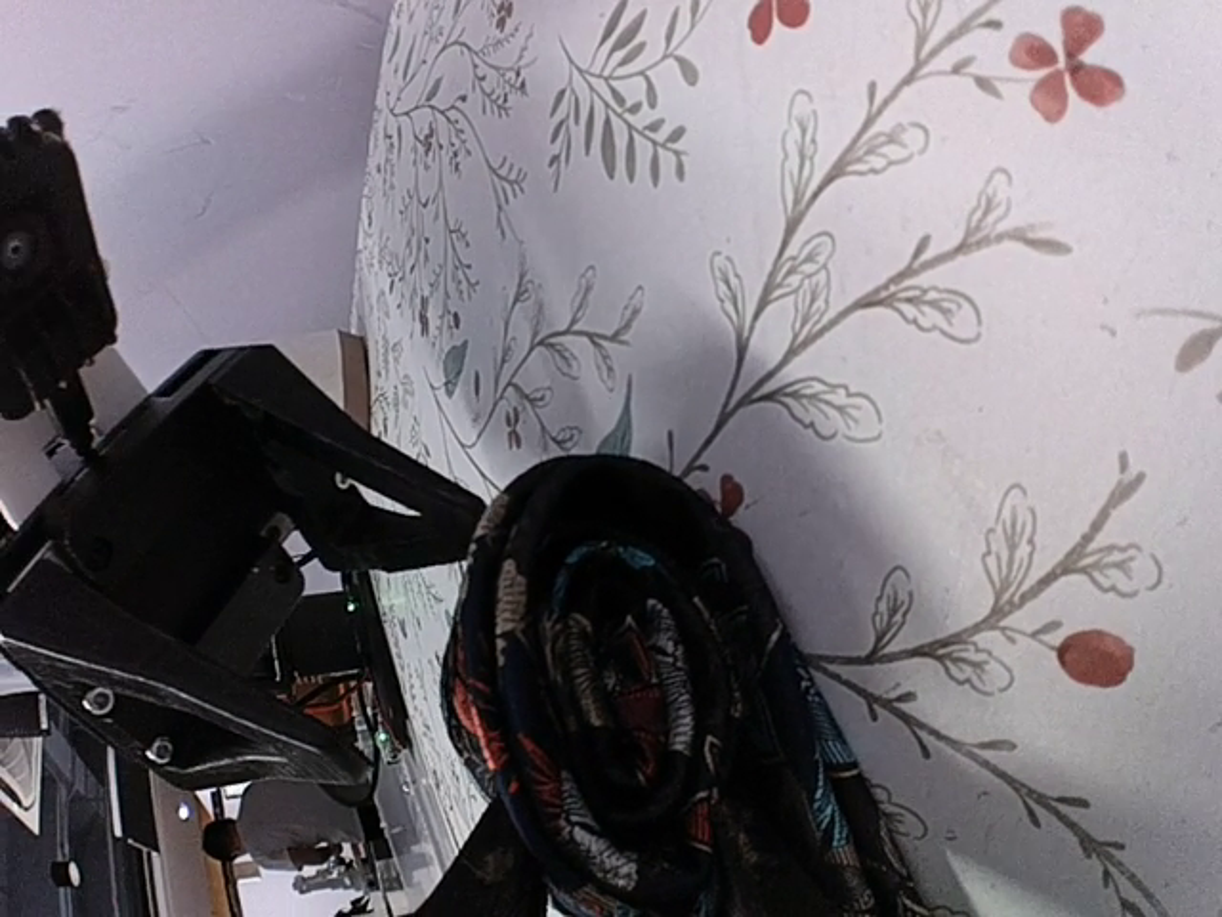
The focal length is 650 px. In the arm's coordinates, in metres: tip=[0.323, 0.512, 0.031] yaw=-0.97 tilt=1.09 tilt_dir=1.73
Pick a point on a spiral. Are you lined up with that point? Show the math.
Spiral: at (650, 707)
Where the gripper would land if lowered vertically: (713, 756)
Offset right in the image ≈ 0.014 m (measured parallel to the ground, though from here the point appears left of the landing spot)
Offset up in the image ≈ 0.021 m
Image right, in the arm's axes = (cos(yaw), sin(yaw)) = (cos(-0.97), sin(-0.97)) = (0.565, -0.825)
Image up, in the arm's axes = (-sin(yaw), cos(yaw)) = (0.825, 0.565)
Move = offset right × image right + offset up × image up = 0.014 × (0.565, -0.825) + 0.021 × (0.825, 0.565) = (0.025, 0.000) m
Goal = tip + move = (0.323, 0.512) + (0.025, 0.000) = (0.348, 0.512) m
Distance to move = √(0.025² + 0.000²) = 0.025 m
Lined up (within 0.02 m)? 0.025 ≥ 0.02, so no
